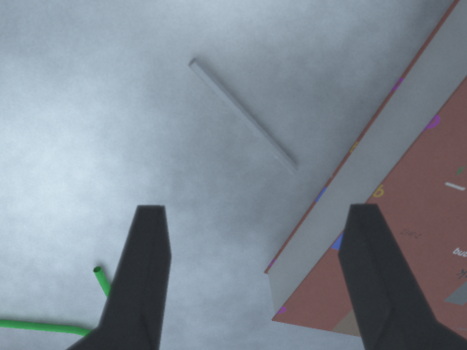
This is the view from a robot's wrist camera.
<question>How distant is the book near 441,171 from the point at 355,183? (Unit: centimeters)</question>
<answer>3.8 cm</answer>
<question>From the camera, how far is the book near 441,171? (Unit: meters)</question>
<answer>0.168 m</answer>
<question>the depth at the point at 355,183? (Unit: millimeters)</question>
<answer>191 mm</answer>
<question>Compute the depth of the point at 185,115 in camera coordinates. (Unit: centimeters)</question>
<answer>18.3 cm</answer>
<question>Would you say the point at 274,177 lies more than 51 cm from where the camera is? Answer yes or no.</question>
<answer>no</answer>
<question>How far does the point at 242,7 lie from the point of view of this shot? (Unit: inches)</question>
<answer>6.2 in</answer>
